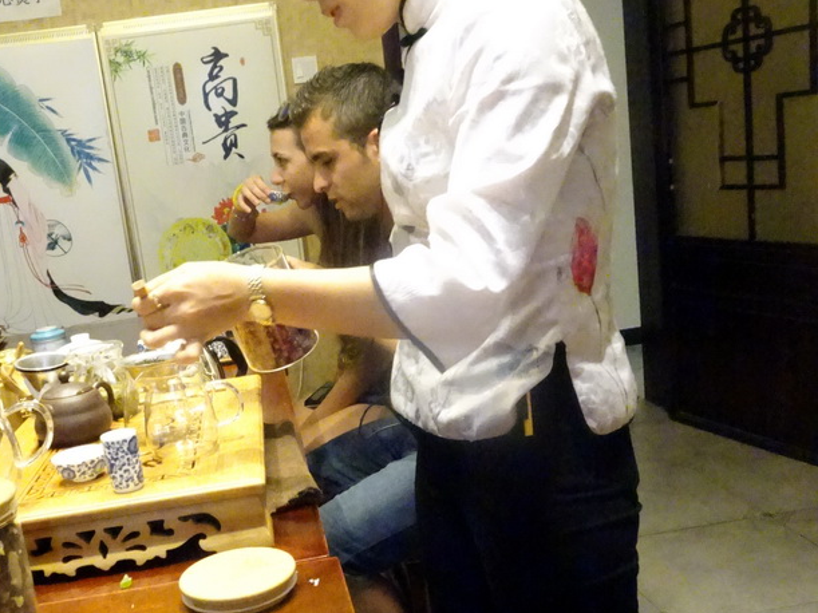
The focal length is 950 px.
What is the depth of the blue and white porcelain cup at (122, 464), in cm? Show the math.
Endpoints: (116, 428), (131, 492)
Physical size ≈ 7.7 cm
Size in pixels = √((131 - 116)² + (492 - 428)²) = 66 px
Depth = focal length × physical size / size in pixels = 950 × 7.7 / 66 = 110.8 cm
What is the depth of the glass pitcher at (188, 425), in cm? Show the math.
Endpoints: (189, 365), (188, 470)
Physical size ≈ 14.1 cm
Size in pixels = √((189 - 188)² + (470 - 365)²) = 105 px
Depth = focal length × physical size / size in pixels = 950 × 14.1 / 105 = 127.6 cm
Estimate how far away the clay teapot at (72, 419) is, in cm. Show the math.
Endpoints: (40, 401), (108, 401)
Physical size ≈ 9.7 cm
Size in pixels = 108 - 40 = 68 px
Depth = focal length × physical size / size in pixels = 950 × 9.7 / 68 = 135.5 cm
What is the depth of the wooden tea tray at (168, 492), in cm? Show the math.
Endpoints: (20, 507), (266, 465)
Physical size ≈ 28.4 cm
Size in pixels = √((266 - 20)² + (507 - 465)²) = 250 px
Depth = focal length × physical size / size in pixels = 950 × 28.4 / 250 = 107.9 cm
